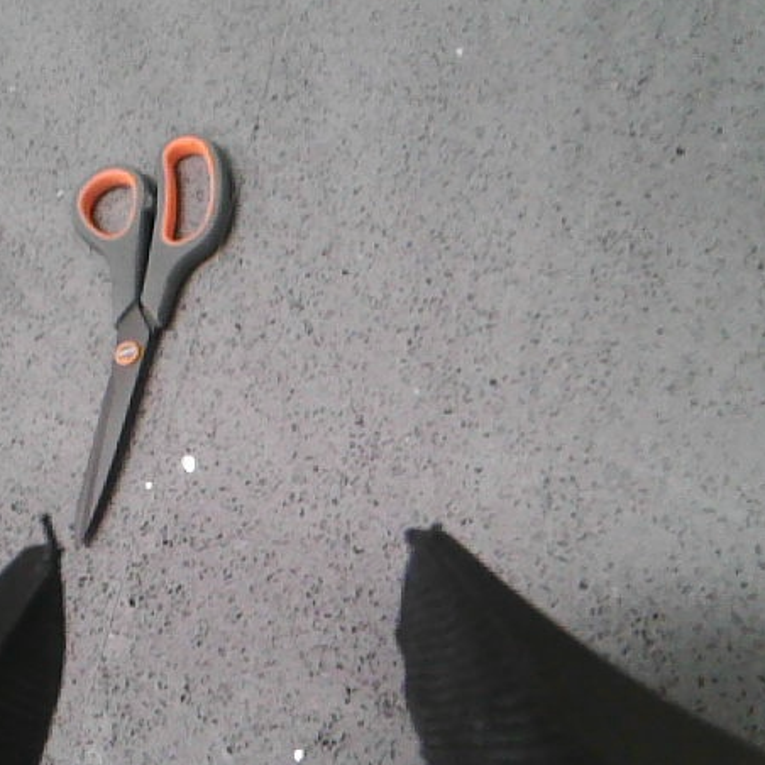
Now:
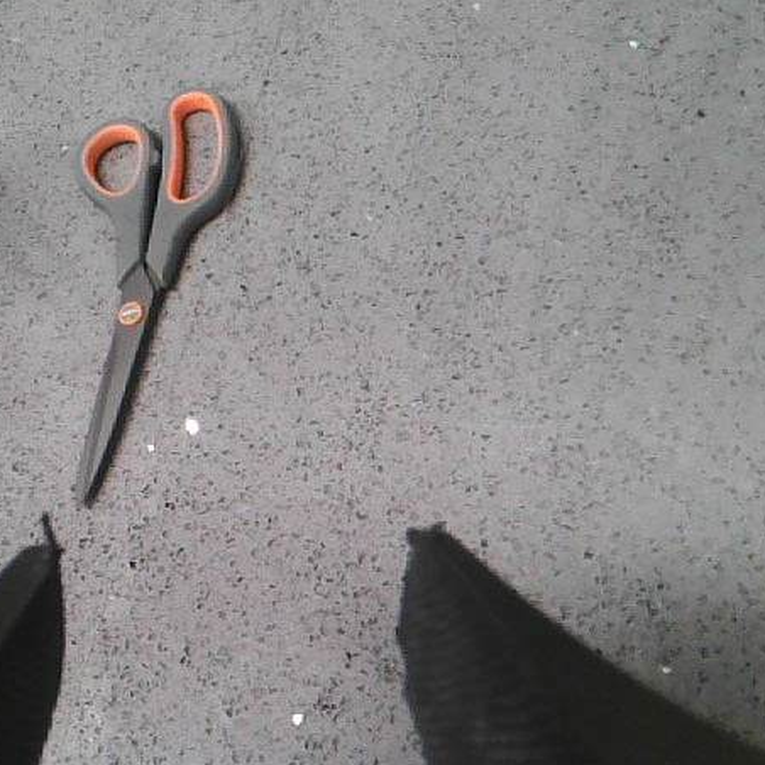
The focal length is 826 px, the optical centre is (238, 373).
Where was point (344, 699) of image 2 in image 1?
[344, 735]
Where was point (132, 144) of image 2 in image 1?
[127, 189]
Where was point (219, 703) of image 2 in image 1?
[219, 740]
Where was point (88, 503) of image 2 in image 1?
[87, 541]
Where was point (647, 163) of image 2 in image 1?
[629, 200]
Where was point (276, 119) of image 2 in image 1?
[267, 162]
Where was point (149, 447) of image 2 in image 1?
[147, 485]
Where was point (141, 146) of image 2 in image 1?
[135, 190]
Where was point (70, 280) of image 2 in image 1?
[67, 320]
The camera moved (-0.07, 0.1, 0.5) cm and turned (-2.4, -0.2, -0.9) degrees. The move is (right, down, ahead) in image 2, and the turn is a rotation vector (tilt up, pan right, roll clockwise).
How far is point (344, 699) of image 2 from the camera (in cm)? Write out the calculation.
Match in image 1: (344, 735)
Lens distortion: small
With the camera's turn undone = (344, 735) rotated by (2.4, 0.2, 0.9) degrees = (340, 696)
Shift in x = 340 − 344 = -4 px, too small to triangulate
Estimated depth ≈ 25.8 cm
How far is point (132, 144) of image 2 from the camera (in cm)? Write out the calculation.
Match in image 1: (127, 189)
Lens distortion: small
With the camera's turn undone = (127, 189) rotated by (2.4, 0.2, 0.9) degrees = (132, 151)
Shift in y = 151 − 144 = 7 px, too small to triangulate
Estimated depth ≈ 39.6 cm
